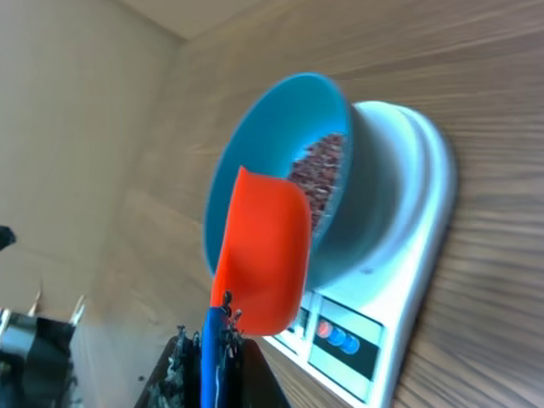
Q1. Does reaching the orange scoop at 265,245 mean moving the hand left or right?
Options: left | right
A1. right

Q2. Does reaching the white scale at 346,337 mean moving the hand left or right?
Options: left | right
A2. right

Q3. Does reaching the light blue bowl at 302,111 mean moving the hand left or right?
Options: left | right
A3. right

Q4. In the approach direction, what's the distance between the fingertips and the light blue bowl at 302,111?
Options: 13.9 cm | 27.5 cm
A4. 27.5 cm

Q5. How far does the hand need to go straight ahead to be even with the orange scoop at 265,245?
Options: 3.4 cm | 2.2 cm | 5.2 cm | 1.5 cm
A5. 5.2 cm

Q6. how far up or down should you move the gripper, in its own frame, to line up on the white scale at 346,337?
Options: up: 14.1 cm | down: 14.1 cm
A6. down: 14.1 cm

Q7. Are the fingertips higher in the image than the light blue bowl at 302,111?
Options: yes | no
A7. no

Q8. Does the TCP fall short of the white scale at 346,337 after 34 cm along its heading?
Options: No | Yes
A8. No

